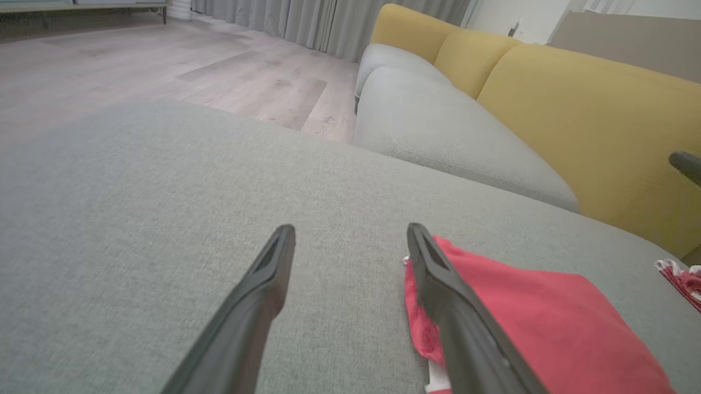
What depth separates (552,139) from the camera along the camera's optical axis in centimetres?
94.3

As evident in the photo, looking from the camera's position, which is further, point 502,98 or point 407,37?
point 407,37

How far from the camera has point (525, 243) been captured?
13.40 inches

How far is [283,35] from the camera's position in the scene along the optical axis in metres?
3.39

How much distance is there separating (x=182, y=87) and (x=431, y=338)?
64.89 inches

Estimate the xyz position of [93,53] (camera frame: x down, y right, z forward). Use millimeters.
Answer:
(-764, -1361, 1459)

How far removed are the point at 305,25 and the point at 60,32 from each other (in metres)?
2.32

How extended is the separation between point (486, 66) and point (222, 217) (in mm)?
1760

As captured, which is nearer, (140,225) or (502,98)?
(140,225)

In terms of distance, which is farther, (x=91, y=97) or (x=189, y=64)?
(x=189, y=64)

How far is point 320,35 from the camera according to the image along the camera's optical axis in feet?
11.02

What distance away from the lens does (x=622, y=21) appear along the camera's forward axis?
1.15 meters

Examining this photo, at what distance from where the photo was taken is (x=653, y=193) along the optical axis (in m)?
0.63

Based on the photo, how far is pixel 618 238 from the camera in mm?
468

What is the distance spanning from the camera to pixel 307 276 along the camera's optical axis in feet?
0.73

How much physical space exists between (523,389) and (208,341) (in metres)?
0.06

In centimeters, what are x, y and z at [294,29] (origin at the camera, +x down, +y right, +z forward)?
(-194.9, -64.8, 334.7)

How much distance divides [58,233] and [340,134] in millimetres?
1339

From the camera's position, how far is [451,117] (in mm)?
846

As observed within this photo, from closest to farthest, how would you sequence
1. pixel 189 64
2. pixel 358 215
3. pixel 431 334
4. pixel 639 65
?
1. pixel 431 334
2. pixel 358 215
3. pixel 639 65
4. pixel 189 64

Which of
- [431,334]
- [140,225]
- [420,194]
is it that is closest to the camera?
[431,334]

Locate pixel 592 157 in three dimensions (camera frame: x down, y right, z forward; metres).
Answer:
(-0.111, 0.672, 0.773)

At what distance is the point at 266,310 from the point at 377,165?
0.36 m
